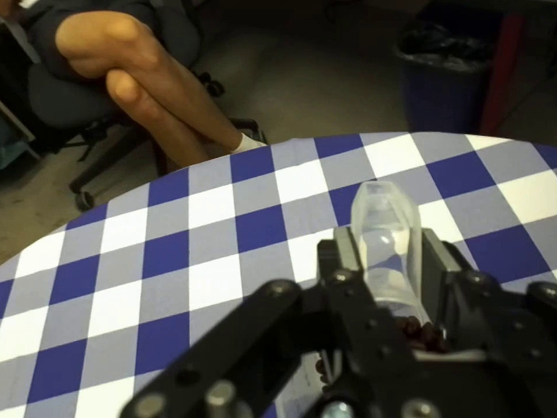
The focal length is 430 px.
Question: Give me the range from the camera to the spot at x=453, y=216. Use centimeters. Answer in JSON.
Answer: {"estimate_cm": 32.7}

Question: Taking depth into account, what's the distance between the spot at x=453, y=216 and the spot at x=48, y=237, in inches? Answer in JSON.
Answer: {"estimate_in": 15.4}

